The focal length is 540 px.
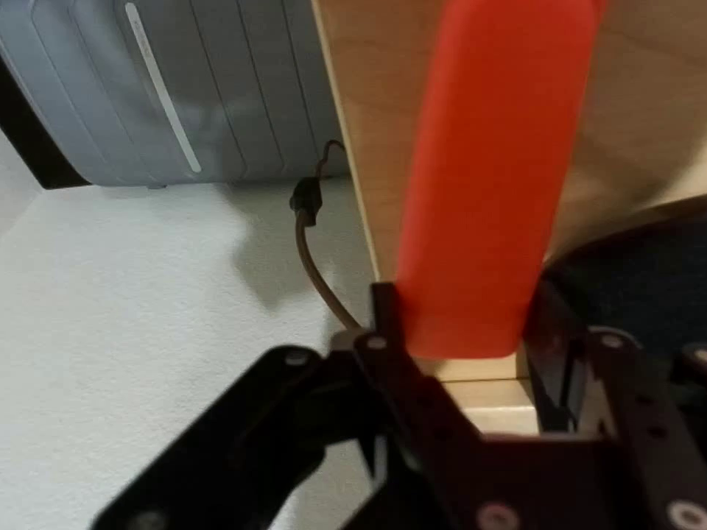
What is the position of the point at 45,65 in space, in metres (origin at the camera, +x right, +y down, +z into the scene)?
(-0.432, -0.281, 0.770)

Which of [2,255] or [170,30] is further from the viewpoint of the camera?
[2,255]

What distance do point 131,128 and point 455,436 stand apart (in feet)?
2.79

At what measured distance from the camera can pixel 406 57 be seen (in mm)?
160

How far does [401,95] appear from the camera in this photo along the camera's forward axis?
16.8cm

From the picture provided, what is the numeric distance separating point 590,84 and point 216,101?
2.288ft

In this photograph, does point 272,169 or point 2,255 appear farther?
point 2,255

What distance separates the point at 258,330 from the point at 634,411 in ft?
2.00

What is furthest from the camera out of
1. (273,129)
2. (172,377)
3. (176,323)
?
(273,129)

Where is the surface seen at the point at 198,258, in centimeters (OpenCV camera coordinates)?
(-23.0, -1.0, 80.9)

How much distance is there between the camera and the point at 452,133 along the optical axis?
0.14 metres

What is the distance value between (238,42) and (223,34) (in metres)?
0.02

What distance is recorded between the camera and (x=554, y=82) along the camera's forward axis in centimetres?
12.9

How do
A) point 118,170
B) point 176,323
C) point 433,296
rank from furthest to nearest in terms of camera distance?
point 118,170
point 176,323
point 433,296

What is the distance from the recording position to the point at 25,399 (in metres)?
0.67

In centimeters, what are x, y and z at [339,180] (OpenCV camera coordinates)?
(-2.3, -13.7, 87.5)

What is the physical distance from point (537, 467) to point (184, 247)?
0.80m

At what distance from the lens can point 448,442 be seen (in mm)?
86

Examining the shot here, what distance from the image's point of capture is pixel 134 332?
28.19 inches

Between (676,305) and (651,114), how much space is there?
6.5cm

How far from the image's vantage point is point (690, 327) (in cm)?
18.3

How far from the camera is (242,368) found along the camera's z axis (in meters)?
0.64

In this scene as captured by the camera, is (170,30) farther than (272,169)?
No
